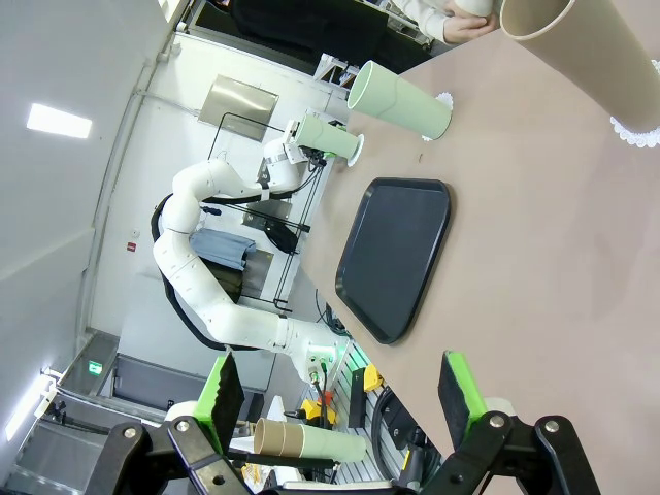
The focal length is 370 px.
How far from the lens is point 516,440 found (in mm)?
91

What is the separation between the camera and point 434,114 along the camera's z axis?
564mm

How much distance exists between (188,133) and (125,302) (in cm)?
217.7

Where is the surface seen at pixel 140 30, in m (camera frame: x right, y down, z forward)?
(-1.819, -2.128, 2.720)

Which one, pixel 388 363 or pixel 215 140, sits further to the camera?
pixel 215 140

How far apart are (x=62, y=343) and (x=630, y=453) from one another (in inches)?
185.85

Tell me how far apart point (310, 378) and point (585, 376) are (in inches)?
35.01

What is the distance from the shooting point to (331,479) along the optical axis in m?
0.84

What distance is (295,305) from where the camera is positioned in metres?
4.24

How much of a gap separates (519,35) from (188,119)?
4359 mm

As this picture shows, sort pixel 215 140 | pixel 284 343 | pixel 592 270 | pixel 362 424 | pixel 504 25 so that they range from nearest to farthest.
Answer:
pixel 504 25 < pixel 592 270 < pixel 362 424 < pixel 284 343 < pixel 215 140

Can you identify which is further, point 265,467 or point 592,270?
point 265,467

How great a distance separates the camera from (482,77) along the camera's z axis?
0.51 metres

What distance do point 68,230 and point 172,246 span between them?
293.2 cm

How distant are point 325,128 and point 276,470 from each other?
3.542 feet

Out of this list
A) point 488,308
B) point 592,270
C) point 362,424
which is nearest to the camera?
point 592,270

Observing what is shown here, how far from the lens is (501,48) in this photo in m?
0.47

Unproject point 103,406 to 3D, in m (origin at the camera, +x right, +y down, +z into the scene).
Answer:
(-2.275, 1.470, 2.991)

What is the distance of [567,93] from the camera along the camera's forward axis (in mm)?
337

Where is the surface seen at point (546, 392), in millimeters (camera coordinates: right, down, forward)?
(190, 121, 285)

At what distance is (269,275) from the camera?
14.777ft

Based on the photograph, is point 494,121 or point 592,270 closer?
point 592,270

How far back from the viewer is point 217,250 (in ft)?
13.39
